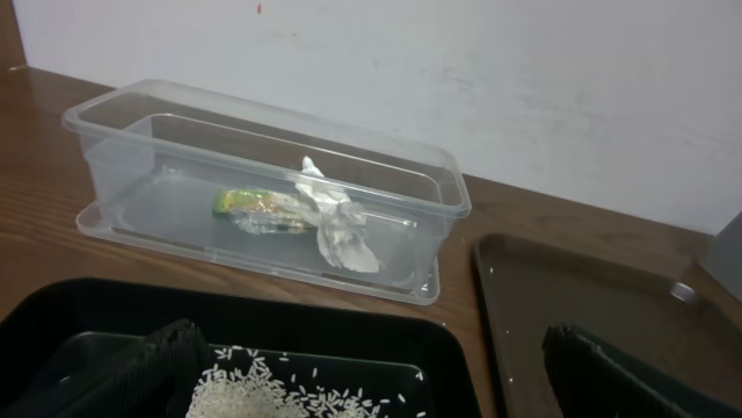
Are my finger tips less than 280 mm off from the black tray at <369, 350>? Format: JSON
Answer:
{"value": true}
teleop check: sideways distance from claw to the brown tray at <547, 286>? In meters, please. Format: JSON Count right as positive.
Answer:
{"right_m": 0.192}
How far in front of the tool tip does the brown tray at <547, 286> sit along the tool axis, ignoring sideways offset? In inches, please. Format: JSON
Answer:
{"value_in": 10.4}
